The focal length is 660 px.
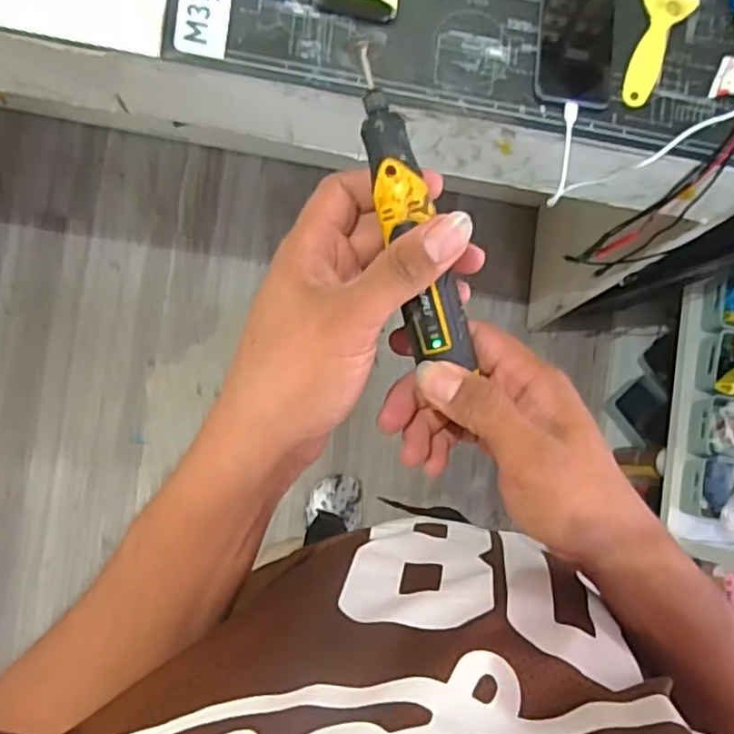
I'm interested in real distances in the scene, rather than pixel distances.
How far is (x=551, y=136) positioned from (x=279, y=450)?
0.485 metres

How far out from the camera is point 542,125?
25.37 inches

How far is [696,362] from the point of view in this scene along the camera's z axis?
1.094m

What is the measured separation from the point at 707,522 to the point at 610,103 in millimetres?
767

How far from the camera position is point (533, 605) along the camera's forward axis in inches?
11.67

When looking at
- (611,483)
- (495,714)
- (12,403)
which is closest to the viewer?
(495,714)

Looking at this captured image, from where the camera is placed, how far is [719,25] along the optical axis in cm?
65.7

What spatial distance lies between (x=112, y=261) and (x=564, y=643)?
1285 mm

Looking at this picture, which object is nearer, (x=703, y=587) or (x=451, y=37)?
(x=703, y=587)

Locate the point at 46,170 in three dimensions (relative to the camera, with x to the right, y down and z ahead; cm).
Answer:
(-60.3, -36.2, 136.4)

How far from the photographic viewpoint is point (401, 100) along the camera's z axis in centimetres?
64.0

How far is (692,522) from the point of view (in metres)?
1.088

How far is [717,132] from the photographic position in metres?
0.617

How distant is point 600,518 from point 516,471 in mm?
47

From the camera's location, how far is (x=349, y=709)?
0.204 m

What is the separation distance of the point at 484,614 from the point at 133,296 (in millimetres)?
1245

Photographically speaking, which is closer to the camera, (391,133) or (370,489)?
(391,133)

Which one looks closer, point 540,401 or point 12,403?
point 540,401

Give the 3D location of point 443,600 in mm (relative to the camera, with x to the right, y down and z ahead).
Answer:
(36, 108, 289)

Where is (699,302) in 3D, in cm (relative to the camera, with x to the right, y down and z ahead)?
(57.4, -10.5, 110.8)

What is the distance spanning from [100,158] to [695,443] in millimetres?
1227

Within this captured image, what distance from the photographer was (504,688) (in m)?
0.233

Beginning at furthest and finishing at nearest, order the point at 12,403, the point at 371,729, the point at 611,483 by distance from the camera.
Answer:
the point at 12,403
the point at 611,483
the point at 371,729
